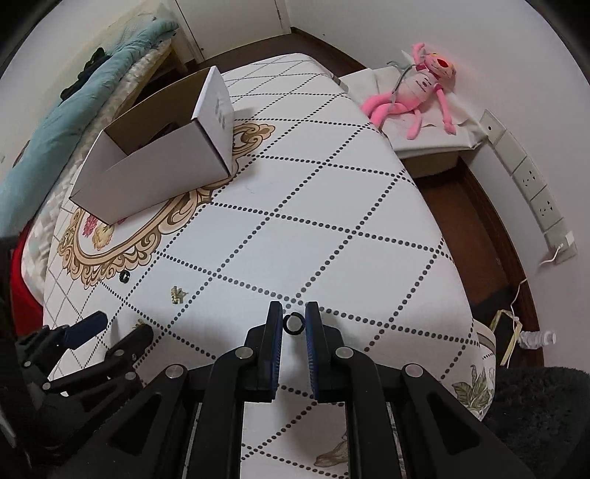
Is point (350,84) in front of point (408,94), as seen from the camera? No
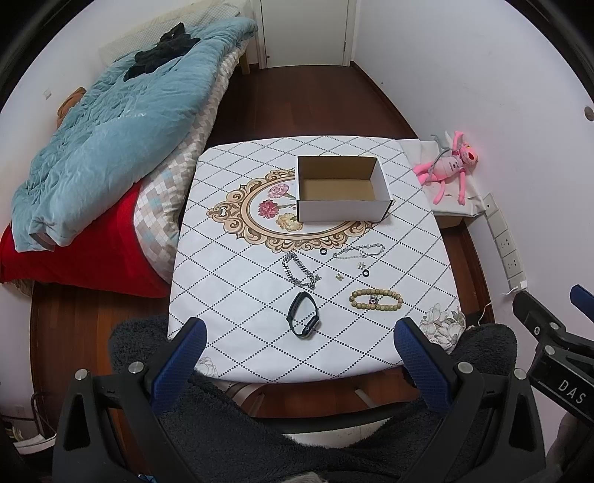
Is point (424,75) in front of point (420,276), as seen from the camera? No
